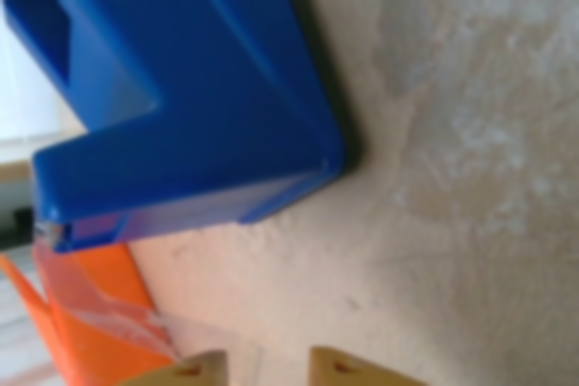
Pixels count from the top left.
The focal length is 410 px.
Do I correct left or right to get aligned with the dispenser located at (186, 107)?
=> left
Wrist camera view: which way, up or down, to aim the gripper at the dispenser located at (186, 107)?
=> up
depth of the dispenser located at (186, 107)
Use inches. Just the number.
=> 3.2
